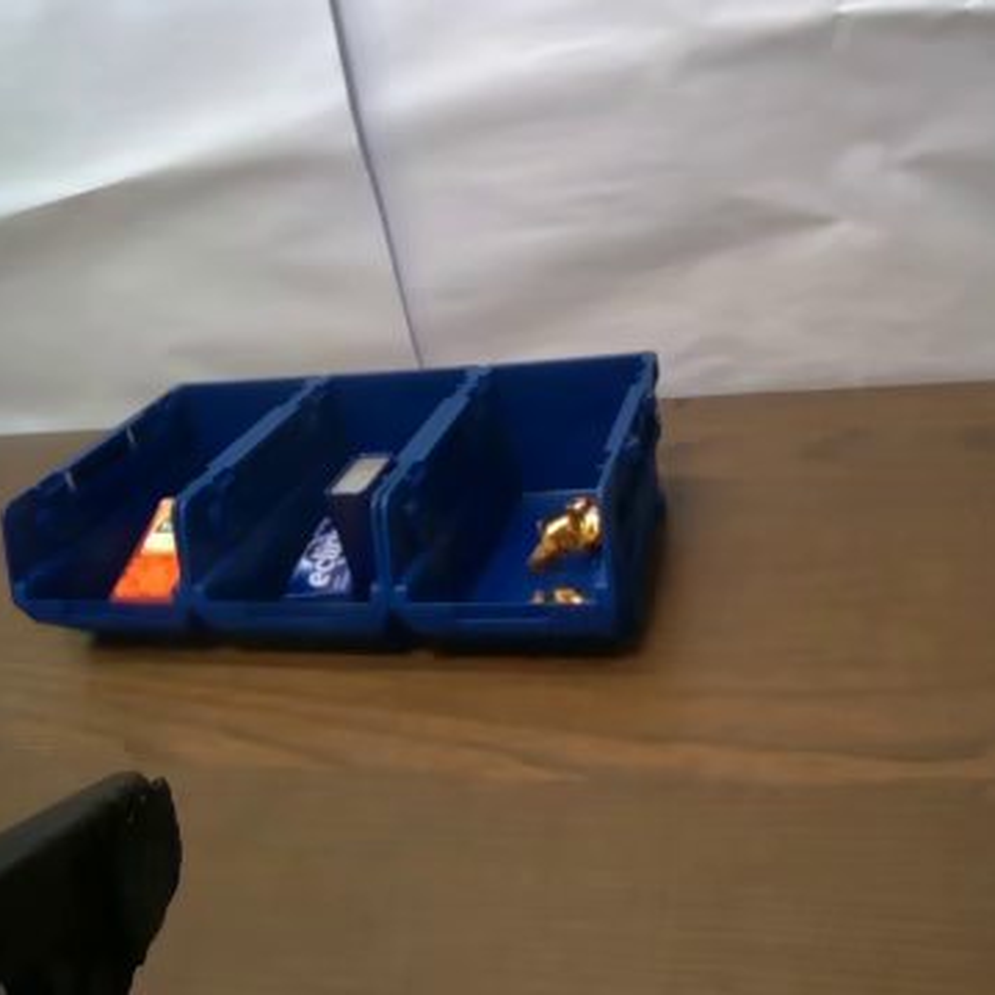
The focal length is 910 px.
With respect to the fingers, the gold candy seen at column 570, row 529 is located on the left.
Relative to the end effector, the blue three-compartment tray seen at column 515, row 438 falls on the left.
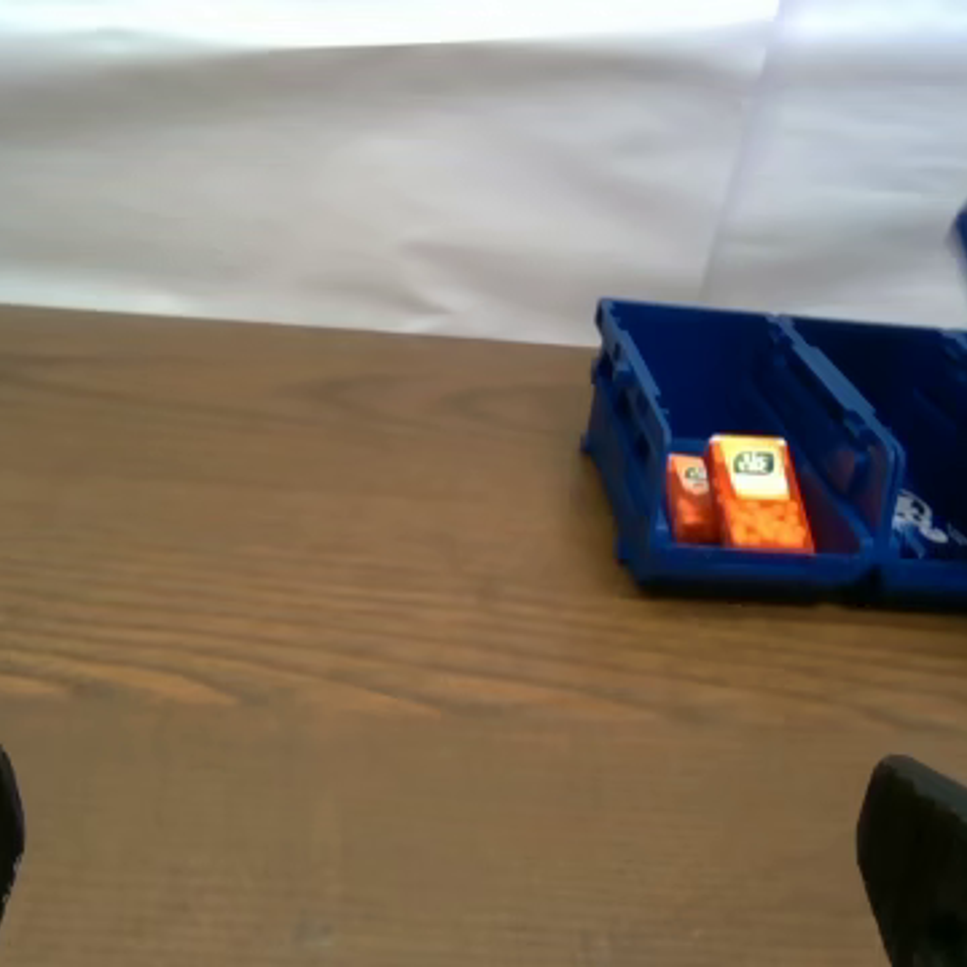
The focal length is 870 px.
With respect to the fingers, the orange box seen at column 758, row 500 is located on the right.
